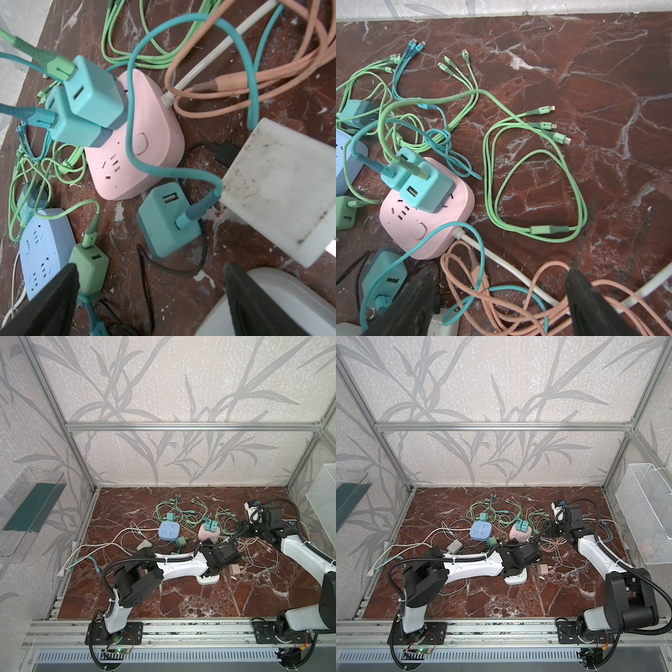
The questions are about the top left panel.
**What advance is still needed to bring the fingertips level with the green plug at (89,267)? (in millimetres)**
about 68 mm

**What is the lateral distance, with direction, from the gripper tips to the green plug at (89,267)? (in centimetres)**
6.2 cm left

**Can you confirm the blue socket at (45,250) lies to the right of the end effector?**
no

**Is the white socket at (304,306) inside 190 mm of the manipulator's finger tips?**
yes

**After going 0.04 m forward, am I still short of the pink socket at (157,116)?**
yes

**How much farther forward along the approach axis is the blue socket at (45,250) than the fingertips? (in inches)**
about 4.2 in

